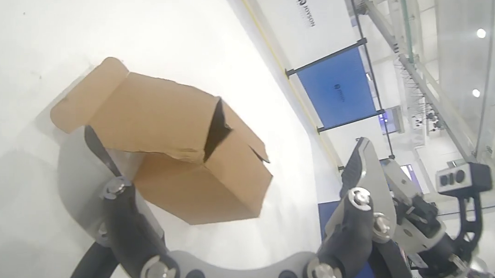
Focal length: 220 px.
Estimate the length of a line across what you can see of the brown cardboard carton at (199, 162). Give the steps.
True size ≈ 17.0 cm
Edge pixels: (90, 73), (259, 211)
Apparent size = √((259 − 90)² + (211 − 73)²) = 218 px
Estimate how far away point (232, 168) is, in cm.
16.7
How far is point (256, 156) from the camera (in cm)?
19.0
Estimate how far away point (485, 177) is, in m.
0.258
